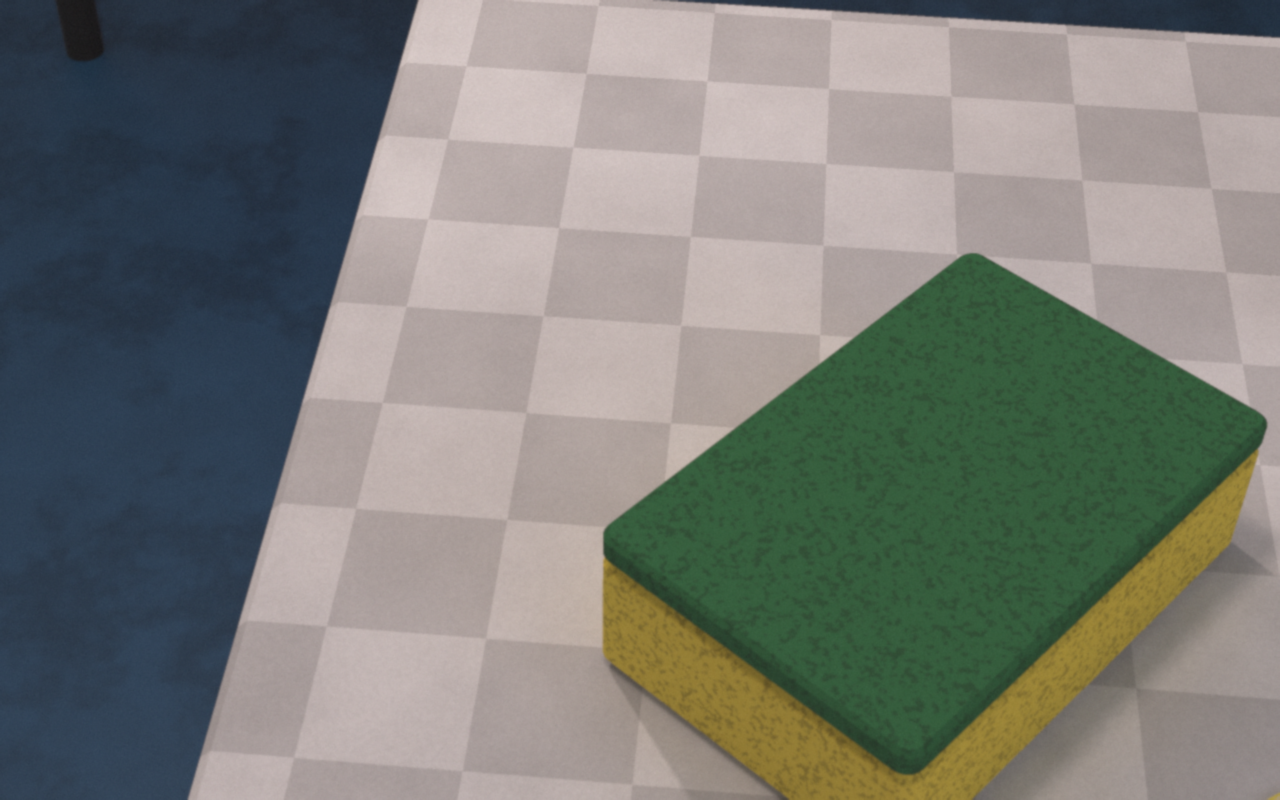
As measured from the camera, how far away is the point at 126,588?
119.2 cm

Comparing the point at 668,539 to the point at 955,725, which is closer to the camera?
the point at 955,725

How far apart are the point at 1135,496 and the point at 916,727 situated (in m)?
0.064

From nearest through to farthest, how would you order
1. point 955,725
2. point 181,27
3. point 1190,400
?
1. point 955,725
2. point 1190,400
3. point 181,27

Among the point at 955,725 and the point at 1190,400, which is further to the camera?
the point at 1190,400

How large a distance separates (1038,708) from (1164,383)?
65 mm

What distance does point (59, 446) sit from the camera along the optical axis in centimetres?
127.2

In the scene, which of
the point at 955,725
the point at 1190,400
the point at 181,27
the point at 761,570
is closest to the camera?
the point at 955,725

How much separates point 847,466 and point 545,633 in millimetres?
62

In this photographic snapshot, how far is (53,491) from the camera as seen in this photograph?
4.084 feet

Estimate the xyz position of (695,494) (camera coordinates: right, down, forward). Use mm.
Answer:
(9, 16, 350)

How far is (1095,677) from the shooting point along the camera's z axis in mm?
365

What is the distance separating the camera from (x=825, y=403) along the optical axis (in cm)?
36.6

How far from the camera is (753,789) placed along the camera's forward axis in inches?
13.66

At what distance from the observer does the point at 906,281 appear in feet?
1.442

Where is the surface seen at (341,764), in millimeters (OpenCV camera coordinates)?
(-50, 61, 349)

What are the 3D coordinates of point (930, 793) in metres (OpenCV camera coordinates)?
(0.045, 0.061, 0.325)

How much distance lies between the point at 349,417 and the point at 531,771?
0.302 feet

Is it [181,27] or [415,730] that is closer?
[415,730]

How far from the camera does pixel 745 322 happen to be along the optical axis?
430mm

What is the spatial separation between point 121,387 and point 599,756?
1.012 m

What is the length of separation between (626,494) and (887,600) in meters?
0.075

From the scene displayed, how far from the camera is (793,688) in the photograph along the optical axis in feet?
1.064
